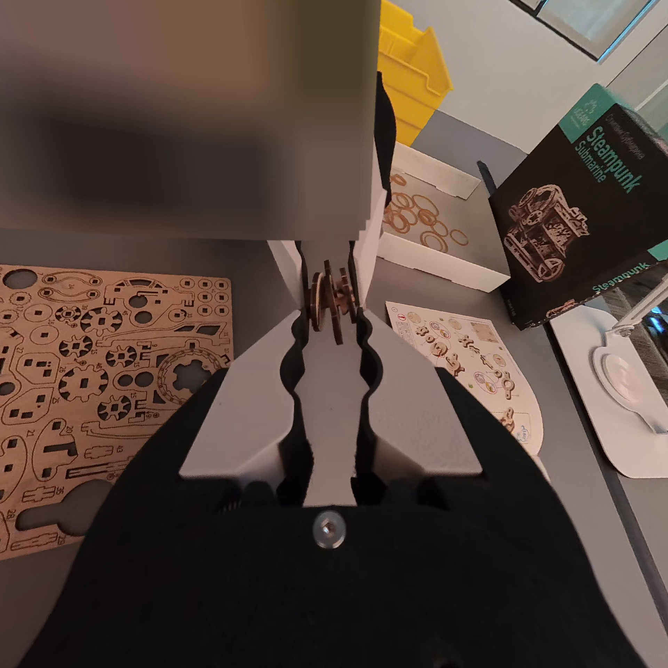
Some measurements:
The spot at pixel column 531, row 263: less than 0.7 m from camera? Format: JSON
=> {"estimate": true}
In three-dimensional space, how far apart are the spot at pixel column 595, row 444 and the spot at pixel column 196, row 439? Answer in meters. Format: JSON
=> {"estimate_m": 0.403}
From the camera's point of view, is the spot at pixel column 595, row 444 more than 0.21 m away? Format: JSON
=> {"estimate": true}
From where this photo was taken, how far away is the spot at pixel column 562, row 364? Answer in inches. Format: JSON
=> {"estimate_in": 13.5}
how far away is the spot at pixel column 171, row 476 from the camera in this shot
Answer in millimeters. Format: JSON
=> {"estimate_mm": 63}
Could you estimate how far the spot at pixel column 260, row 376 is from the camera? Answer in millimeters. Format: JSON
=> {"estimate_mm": 90}
